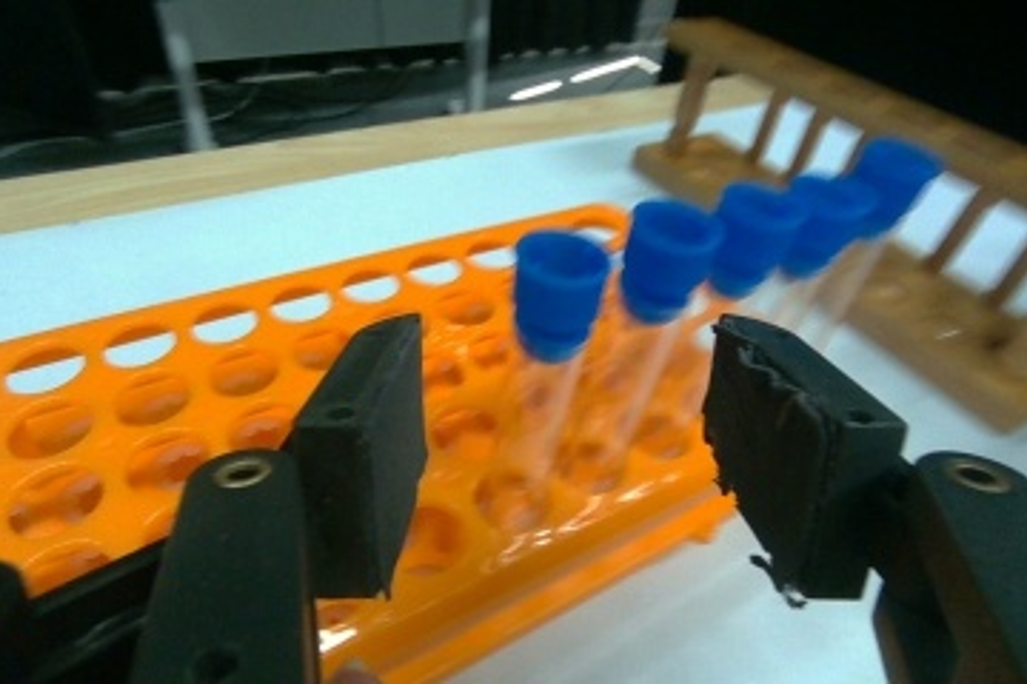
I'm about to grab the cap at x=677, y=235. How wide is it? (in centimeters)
approximately 1.5 cm
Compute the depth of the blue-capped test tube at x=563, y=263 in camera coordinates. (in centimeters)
approximately 10.5 cm
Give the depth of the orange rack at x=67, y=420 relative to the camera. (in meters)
approximately 0.154 m
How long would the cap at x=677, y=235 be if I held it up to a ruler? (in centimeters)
approximately 2.2 cm
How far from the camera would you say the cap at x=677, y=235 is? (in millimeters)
approximately 110 mm
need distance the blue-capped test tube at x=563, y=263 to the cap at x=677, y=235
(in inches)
approximately 0.9 in
